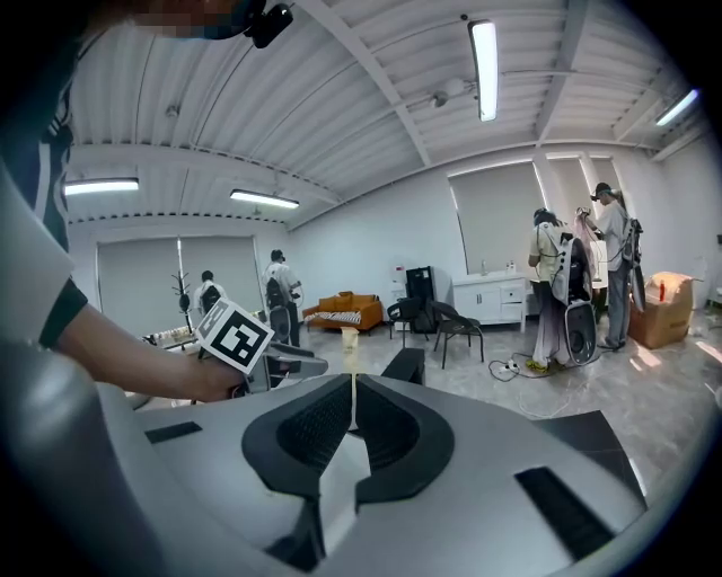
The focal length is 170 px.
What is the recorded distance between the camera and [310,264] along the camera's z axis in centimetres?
404.4

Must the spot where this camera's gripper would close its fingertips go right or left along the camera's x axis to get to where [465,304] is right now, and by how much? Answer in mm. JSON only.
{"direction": "right", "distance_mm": 1479}

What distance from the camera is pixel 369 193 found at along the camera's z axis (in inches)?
120.58

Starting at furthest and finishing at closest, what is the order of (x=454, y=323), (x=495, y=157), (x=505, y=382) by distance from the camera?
(x=495, y=157) > (x=454, y=323) > (x=505, y=382)

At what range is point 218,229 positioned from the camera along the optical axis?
287.7 cm

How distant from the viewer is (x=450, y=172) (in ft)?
7.598

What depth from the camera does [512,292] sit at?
1.760 metres

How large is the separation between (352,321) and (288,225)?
10.293 feet

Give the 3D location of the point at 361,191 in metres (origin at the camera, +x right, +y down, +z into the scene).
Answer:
(0.063, -1.869, 2.952)

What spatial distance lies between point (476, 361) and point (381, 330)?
1703 mm

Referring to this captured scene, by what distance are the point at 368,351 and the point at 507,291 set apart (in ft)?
6.711

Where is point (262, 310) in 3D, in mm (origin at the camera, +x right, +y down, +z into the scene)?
(-2273, 495, 3711)

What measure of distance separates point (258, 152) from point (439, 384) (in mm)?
3286

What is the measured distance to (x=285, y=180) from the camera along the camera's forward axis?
222.1cm

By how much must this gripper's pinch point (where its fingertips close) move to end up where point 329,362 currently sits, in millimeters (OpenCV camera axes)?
(-368, 915, 2039)

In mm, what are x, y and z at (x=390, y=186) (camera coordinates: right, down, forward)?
(603, -1910, 2833)

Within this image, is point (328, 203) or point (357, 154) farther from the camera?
point (328, 203)

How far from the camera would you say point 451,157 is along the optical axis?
205.5cm

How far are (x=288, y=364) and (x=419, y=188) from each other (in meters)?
3.244

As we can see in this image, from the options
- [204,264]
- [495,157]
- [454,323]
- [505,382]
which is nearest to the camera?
[505,382]

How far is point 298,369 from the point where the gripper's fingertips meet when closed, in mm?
158

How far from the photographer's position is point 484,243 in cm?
229.5

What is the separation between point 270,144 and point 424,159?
2156 mm

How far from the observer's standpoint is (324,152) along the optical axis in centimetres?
195.5

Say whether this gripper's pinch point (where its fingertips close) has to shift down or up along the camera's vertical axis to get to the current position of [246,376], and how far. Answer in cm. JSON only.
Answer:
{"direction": "down", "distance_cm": 5.2}

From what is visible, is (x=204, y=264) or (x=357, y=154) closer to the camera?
(x=357, y=154)

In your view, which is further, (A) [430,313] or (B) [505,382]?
(A) [430,313]
